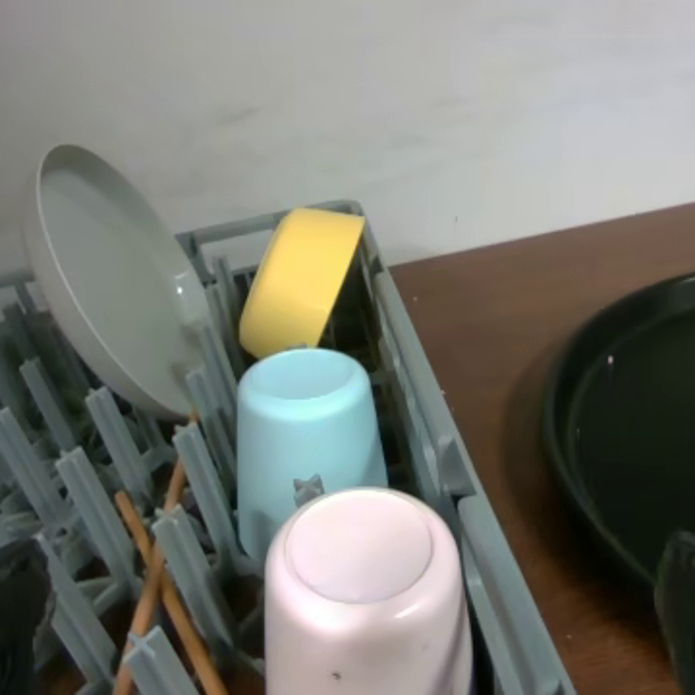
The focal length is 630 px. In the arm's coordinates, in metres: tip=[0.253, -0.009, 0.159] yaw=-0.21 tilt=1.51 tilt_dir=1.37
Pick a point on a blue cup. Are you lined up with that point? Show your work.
Blue cup: at (307, 423)
Spot straight below the gripper: below the image
Error right in the image: about -0.031 m
Error up in the image: about 0.135 m
Image right, in the arm's axes = (cos(yaw), sin(yaw)) = (cos(-0.21), sin(-0.21)) = (0.978, -0.208)
Image up, in the arm's axes = (-sin(yaw), cos(yaw)) = (0.208, 0.978)
Move = error right * image right + error up * image up = -0.031 * (0.978, -0.208) + 0.135 * (0.208, 0.978) = (-0.002, 0.138) m
Goal = tip + move = (0.253, -0.009) + (-0.002, 0.138) = (0.251, 0.129) m
Distance to move = sqrt((-0.002)^2 + 0.138^2) = 0.138 m
Lined up (within 0.02 m)? 0.138 >= 0.02, so no
